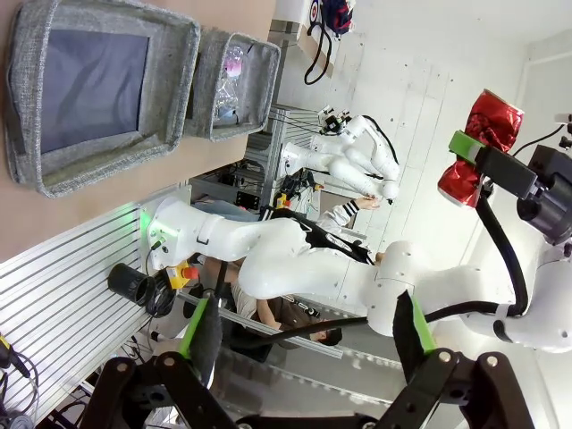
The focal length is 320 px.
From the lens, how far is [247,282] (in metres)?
0.732

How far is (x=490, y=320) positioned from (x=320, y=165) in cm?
163.0

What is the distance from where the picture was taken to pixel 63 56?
0.294 m

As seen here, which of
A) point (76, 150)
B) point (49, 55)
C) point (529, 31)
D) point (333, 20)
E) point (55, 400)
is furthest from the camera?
point (529, 31)

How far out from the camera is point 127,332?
86.3 centimetres

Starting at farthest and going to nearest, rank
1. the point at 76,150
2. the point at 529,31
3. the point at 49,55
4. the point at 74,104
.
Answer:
1. the point at 529,31
2. the point at 76,150
3. the point at 74,104
4. the point at 49,55

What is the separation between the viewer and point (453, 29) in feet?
9.136

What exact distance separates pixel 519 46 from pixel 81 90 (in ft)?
13.312

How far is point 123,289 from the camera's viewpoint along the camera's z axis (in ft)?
2.377

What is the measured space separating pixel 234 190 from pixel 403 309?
6.338 ft

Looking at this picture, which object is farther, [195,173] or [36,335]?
[195,173]

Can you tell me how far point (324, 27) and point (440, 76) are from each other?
169.8cm

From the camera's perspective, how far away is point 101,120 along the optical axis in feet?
1.325

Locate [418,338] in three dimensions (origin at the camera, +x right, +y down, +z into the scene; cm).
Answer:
(4.7, 4.3, 10.5)

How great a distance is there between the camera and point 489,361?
0.286ft

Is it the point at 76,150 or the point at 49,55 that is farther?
the point at 76,150

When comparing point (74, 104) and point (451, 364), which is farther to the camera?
point (74, 104)

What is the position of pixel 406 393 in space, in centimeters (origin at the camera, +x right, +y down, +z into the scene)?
(3.4, 5.0, 7.9)

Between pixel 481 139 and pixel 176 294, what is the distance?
1.007 metres

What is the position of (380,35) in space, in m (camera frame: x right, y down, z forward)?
(1.015, -1.999, 3.039)

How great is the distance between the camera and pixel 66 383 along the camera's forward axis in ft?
1.989

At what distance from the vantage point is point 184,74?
0.465 meters

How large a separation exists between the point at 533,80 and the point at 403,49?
59.45 inches
